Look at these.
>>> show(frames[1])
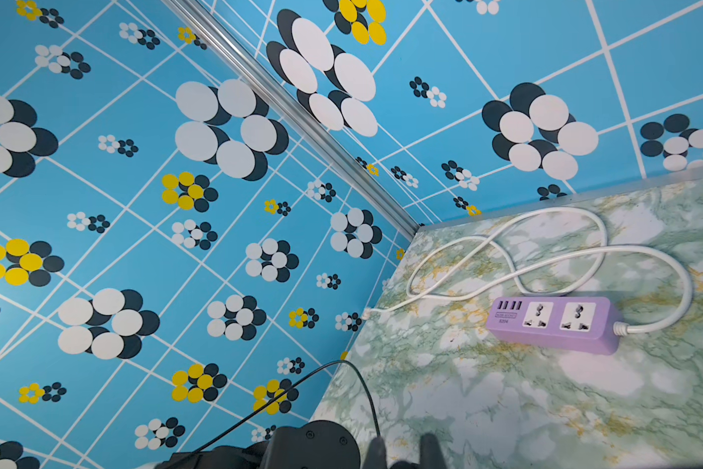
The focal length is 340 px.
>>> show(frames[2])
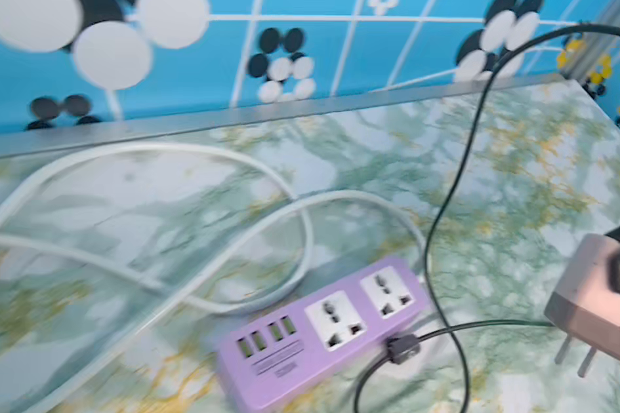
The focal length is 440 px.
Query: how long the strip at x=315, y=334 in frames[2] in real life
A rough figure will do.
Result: 0.17 m
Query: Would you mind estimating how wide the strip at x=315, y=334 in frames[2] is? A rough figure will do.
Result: 0.05 m
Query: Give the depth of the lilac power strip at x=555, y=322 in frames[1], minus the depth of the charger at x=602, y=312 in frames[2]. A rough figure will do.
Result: 0.18 m
